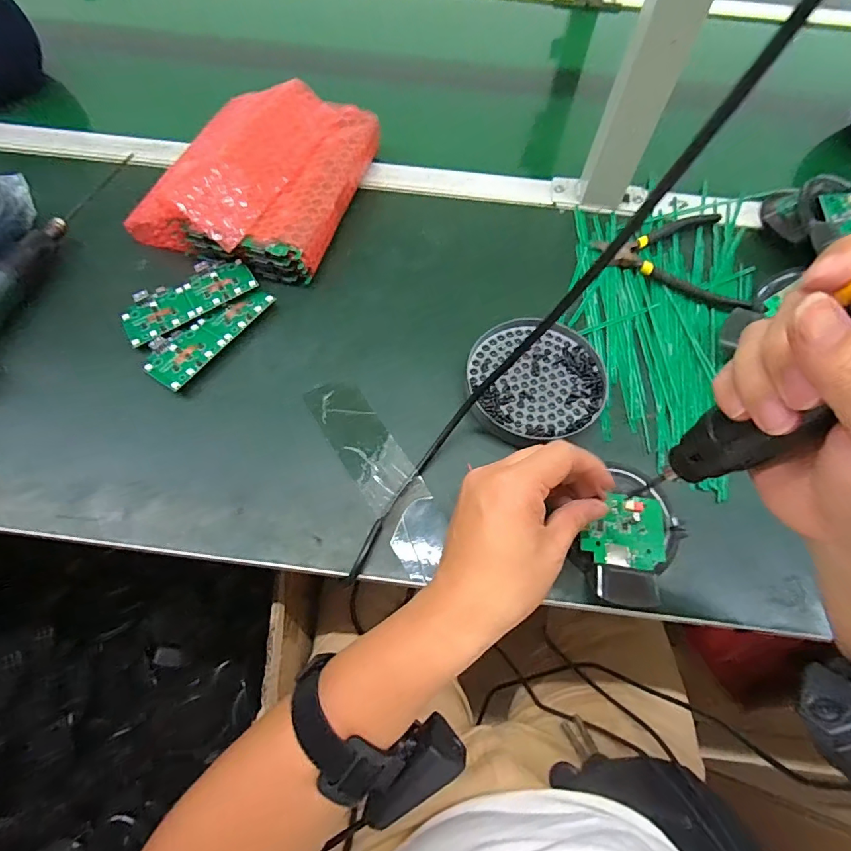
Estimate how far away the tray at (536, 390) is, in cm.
39.0
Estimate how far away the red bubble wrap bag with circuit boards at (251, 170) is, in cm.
45.7
